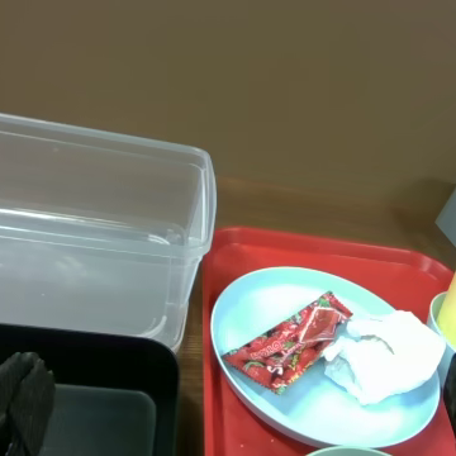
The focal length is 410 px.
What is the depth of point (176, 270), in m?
0.270
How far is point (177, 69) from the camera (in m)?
0.542
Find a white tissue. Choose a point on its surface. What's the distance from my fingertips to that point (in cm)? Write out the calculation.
Where the fingertips would meet: pixel (245, 374), depth ≈ 9.5 cm
White tissue: pixel (388, 355), depth ≈ 30.7 cm
Forward = object depth - fingertip depth = 30.7 - 9.5 = 21.2 cm
Right of the fingertips ≈ 10.5 cm
Down from the fingertips ≈ 6.1 cm
Total distance = √(forward² + right² + down²) = √(21.2² + 10.5² + 6.1²) = 24.4 cm
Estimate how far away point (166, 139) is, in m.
0.590
